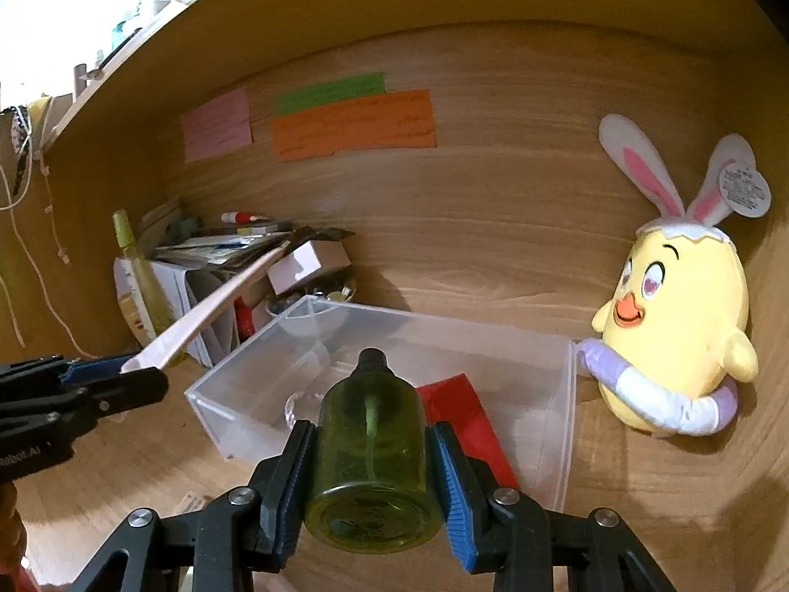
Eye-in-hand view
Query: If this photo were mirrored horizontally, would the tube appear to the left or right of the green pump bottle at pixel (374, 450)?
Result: right
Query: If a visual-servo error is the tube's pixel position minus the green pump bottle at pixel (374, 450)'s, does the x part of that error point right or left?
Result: left
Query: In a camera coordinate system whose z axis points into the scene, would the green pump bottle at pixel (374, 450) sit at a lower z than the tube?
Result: yes
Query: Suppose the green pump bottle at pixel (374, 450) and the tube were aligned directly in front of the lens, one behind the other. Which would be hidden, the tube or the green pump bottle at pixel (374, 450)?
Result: the tube
